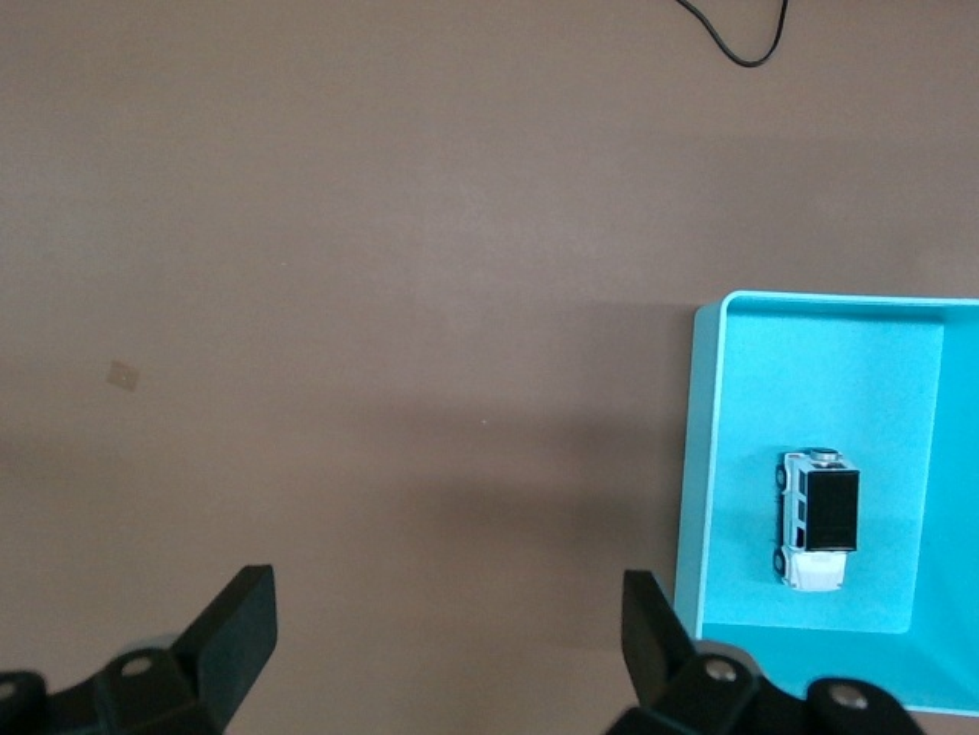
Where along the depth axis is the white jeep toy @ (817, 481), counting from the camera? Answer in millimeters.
~495 millimeters.
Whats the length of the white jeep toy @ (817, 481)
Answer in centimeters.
~12.8 centimeters.
